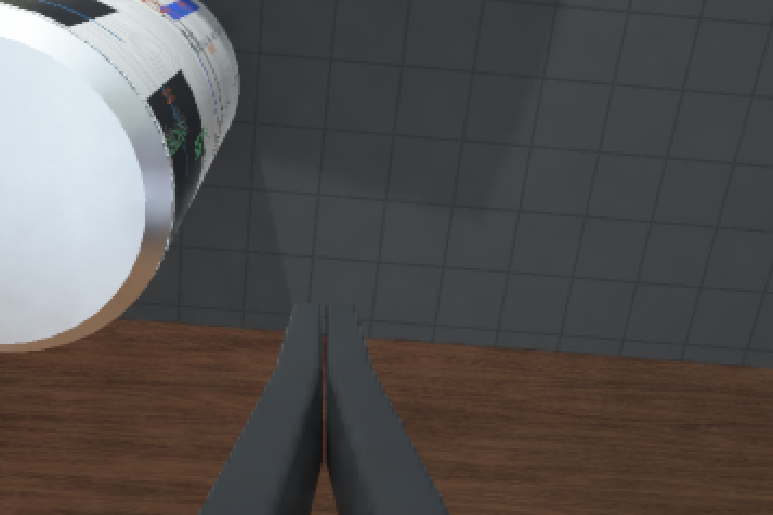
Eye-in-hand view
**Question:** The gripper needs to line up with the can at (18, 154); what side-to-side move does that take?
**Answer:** Left: 5.2 centimeters

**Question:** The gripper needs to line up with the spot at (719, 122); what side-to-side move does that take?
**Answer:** Right: 13.5 centimeters

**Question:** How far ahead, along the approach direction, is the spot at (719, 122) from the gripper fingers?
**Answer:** 12.3 centimeters

